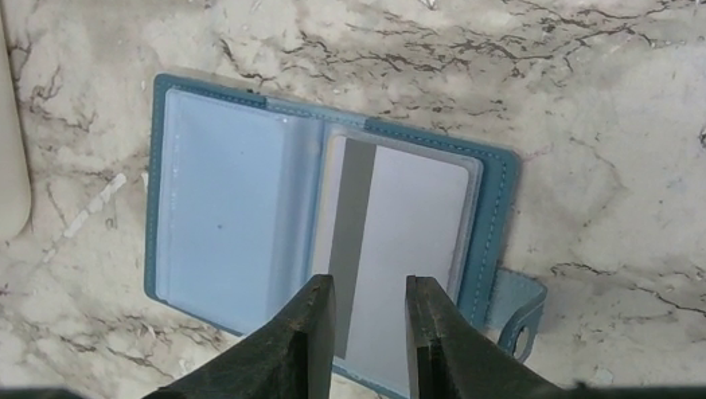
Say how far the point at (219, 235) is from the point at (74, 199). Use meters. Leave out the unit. 0.114
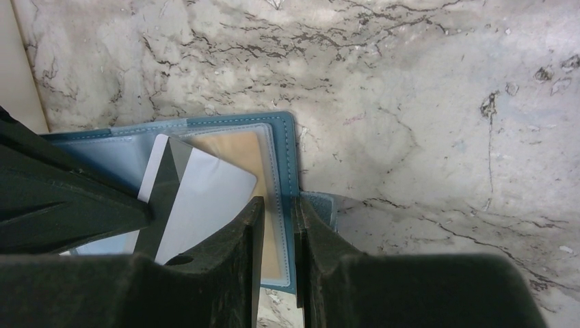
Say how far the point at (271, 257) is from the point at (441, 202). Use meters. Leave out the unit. 0.092
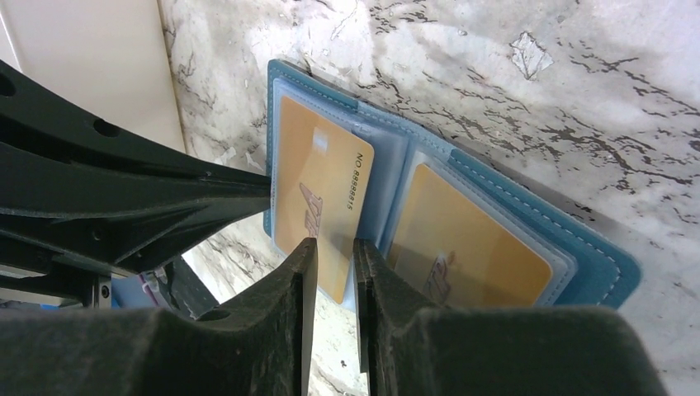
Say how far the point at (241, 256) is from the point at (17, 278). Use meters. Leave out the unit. 0.137
